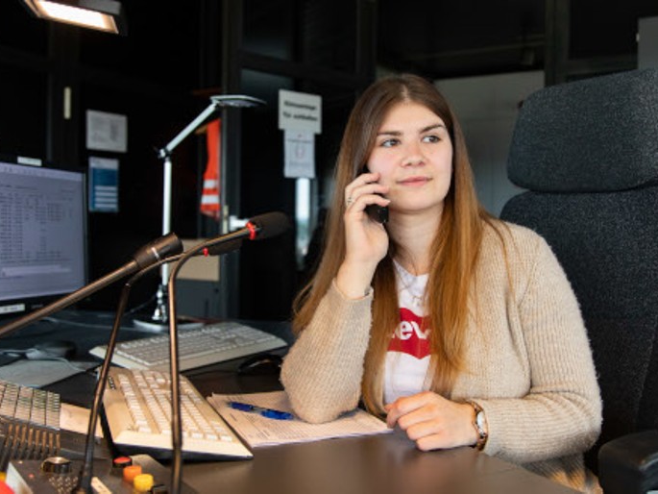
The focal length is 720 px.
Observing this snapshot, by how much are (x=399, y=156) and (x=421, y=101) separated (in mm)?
129

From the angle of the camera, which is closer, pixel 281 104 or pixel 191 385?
pixel 191 385

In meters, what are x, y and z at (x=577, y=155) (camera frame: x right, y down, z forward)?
(0.48, -0.18, 1.39)

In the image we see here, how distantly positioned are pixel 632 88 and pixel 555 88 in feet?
0.66

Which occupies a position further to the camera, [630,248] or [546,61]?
[546,61]

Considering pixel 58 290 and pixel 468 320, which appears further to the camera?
pixel 58 290

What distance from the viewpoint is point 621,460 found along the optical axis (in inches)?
38.9

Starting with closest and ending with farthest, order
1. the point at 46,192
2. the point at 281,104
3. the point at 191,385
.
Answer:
1. the point at 191,385
2. the point at 46,192
3. the point at 281,104

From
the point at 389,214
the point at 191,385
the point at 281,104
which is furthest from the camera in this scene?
the point at 281,104

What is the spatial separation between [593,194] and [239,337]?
871mm

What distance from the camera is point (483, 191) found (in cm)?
633

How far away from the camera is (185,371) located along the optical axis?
149 centimetres

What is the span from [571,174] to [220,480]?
943 millimetres

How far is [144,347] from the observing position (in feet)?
5.11

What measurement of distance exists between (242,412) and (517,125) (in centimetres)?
84

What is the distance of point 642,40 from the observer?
328 cm

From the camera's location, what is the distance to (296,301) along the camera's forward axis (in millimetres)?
1551

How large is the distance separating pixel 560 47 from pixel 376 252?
3040 mm

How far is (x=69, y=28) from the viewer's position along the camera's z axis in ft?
12.2

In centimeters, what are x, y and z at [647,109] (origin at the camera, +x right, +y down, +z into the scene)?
(55, -24, 126)

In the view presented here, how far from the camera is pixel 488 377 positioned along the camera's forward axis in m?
1.27

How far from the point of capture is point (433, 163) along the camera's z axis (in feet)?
4.53

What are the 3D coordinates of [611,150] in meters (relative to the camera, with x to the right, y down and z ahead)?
(0.52, -0.18, 1.33)
